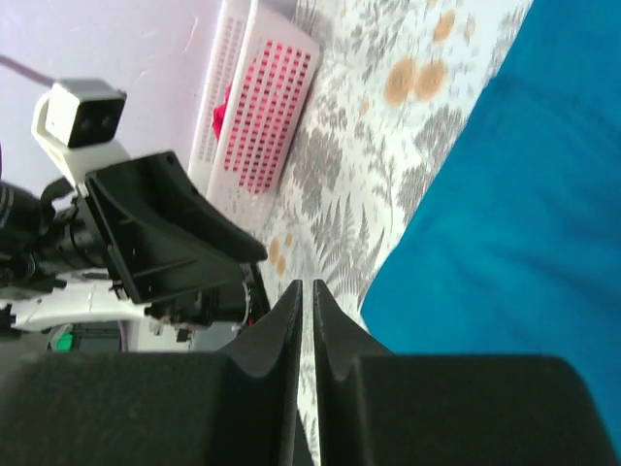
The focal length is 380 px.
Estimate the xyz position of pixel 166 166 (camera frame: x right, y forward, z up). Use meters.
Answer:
(-0.113, 0.297, 0.055)

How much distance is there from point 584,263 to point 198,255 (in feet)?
0.733

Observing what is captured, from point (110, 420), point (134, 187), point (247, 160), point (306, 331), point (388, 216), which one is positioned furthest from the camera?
point (247, 160)

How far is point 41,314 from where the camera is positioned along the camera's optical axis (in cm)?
50.2

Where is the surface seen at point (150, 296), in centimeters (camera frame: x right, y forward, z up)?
(-11.7, 27.8, -4.3)

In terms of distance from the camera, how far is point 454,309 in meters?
0.230

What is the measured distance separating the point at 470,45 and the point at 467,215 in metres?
0.120

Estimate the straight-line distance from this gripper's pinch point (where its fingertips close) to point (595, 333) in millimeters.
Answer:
125

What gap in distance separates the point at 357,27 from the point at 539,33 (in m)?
0.243

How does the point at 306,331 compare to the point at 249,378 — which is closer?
the point at 249,378

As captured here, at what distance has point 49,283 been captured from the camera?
1.131ft

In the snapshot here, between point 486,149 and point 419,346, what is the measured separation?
13.1 centimetres

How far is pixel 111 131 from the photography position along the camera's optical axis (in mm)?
283

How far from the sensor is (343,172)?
39.5 centimetres

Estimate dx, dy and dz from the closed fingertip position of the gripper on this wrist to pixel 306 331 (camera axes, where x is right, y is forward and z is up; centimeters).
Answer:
(0.0, -5.2, -0.5)

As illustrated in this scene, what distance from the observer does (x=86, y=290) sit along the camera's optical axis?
514mm

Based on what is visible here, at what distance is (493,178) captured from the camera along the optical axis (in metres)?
0.220

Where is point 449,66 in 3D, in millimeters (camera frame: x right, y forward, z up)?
(100, 272, 123)

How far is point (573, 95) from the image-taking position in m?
0.184

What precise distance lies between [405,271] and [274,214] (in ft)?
1.073

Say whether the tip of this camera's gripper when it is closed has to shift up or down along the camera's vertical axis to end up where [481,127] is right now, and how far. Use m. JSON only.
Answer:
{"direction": "up", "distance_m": 0.086}

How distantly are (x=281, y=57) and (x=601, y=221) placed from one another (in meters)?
0.385

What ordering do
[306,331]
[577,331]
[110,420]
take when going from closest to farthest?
[110,420], [306,331], [577,331]

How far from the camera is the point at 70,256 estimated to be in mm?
302

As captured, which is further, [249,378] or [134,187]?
[134,187]

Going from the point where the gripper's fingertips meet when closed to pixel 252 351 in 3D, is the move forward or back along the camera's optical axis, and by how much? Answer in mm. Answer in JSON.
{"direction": "back", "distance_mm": 71}

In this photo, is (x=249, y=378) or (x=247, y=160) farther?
(x=247, y=160)
